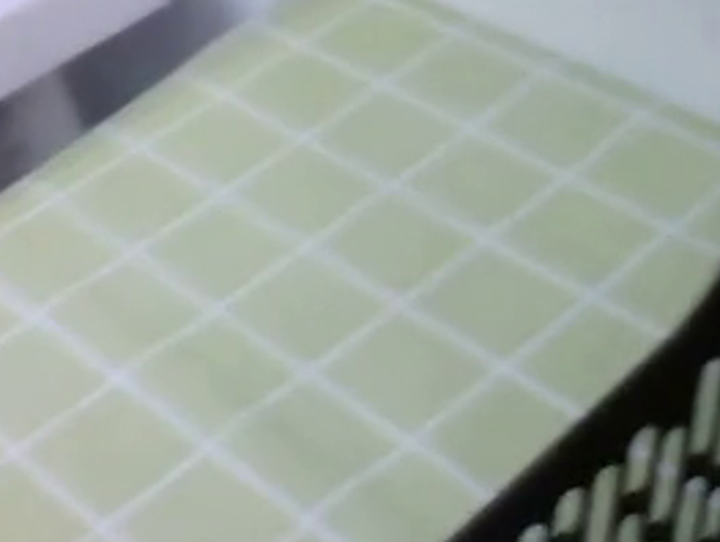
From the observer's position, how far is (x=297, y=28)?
670 mm

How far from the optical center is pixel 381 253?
56.2 cm

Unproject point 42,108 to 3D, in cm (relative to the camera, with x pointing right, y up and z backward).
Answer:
(-14.9, 7.7, -80.5)

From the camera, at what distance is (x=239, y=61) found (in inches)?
26.03

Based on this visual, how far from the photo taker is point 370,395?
1.685 feet

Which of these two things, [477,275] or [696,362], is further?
[477,275]

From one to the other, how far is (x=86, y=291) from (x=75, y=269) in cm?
1.3

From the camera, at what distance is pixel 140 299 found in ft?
1.867

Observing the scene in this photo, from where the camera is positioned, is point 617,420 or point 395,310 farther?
point 395,310

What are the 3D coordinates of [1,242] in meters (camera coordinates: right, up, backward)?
(-0.128, 0.010, -0.608)

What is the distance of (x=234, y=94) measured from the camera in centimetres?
64.7

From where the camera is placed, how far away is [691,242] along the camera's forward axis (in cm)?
53.3

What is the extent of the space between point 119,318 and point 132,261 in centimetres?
2.9

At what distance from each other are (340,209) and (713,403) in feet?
0.748

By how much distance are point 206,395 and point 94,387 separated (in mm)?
39

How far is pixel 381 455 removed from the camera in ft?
1.621

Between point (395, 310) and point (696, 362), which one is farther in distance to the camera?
point (395, 310)

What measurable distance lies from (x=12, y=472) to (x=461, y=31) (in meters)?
0.246

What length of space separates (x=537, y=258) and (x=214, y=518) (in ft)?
0.455

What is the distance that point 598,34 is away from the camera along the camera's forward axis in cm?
60.5

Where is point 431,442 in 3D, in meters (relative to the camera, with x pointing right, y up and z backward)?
(0.021, -0.051, -0.493)
